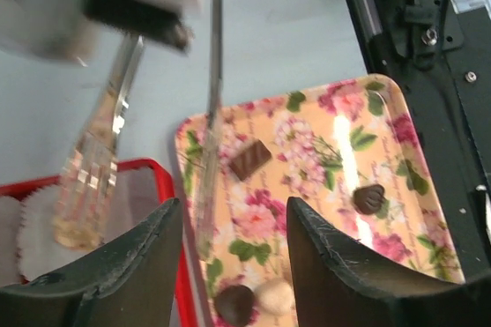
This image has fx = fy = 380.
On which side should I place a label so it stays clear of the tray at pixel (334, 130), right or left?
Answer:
Left
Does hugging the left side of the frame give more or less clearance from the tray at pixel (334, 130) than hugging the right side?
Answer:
More
